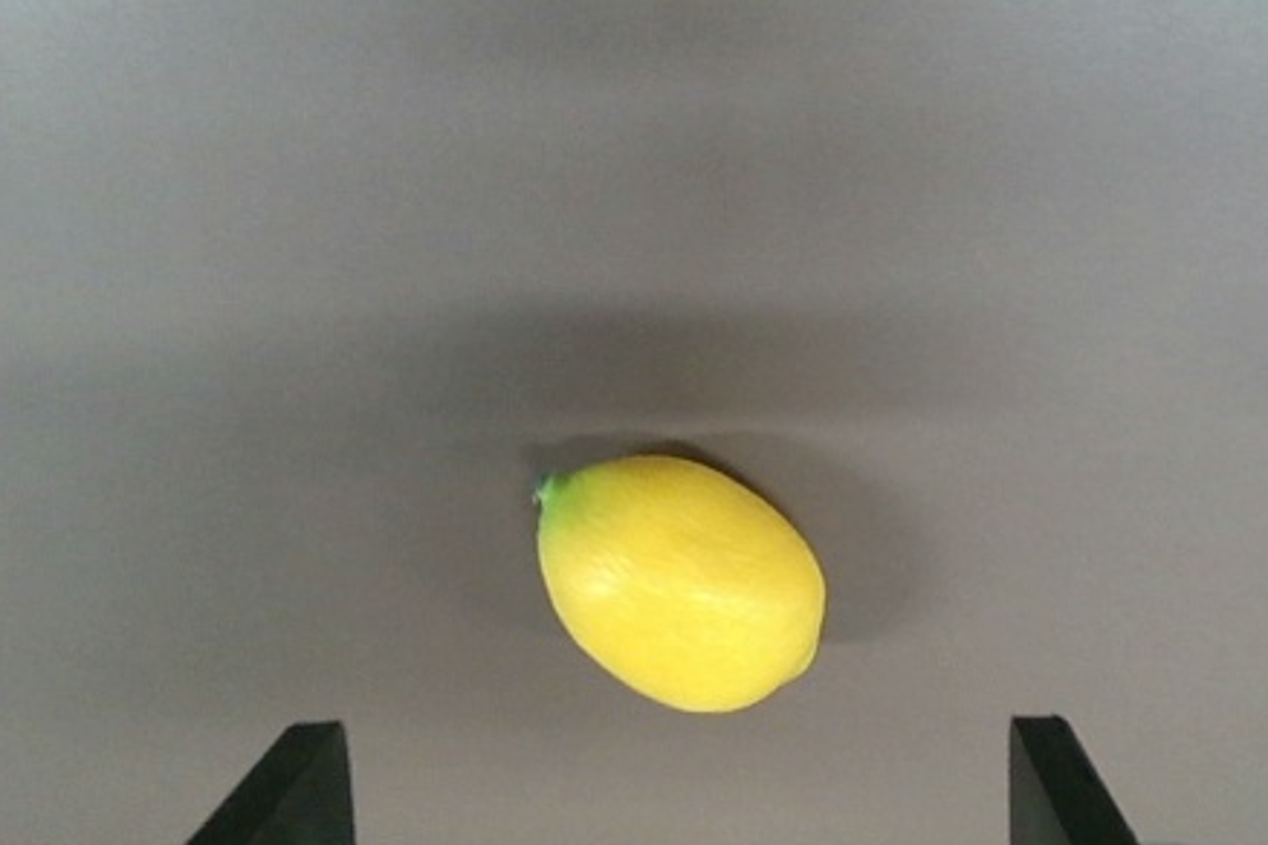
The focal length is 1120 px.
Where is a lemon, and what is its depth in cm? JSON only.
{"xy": [681, 583], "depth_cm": 28.5}
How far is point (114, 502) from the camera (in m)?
0.35
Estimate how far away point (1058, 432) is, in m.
0.31
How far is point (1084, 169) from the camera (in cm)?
28.7
